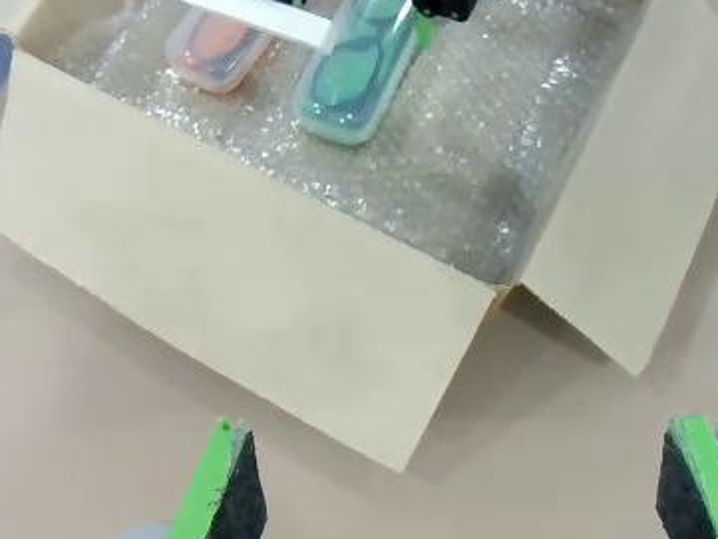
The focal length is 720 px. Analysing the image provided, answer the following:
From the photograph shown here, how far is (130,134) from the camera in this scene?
0.41 m

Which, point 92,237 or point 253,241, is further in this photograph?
point 92,237

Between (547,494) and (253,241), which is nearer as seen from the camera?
(253,241)

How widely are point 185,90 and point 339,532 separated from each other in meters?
0.32

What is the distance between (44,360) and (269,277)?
19.6 centimetres

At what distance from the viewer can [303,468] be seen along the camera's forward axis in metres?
0.45

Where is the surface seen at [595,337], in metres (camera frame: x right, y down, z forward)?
(0.130, 0.038, 0.383)

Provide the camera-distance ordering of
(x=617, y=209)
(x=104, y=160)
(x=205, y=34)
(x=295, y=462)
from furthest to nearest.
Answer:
(x=205, y=34) → (x=295, y=462) → (x=104, y=160) → (x=617, y=209)

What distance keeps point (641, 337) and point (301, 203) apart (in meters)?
0.21

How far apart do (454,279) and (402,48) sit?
195 millimetres

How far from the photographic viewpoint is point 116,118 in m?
0.41

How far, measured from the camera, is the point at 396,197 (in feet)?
1.55

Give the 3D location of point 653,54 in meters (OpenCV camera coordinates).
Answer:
(0.175, -0.129, 0.392)

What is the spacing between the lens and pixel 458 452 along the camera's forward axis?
0.44m

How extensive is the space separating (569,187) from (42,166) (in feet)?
1.07

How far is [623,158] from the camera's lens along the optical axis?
38.3 centimetres

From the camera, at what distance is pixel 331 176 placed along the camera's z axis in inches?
18.95

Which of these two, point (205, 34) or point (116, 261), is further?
point (205, 34)

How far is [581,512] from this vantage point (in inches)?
16.86

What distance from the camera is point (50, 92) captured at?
41.7 cm

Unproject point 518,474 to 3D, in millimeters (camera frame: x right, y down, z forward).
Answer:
(99, 131, 437)

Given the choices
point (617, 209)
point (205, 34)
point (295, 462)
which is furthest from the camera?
point (205, 34)

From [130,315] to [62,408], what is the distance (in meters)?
0.09
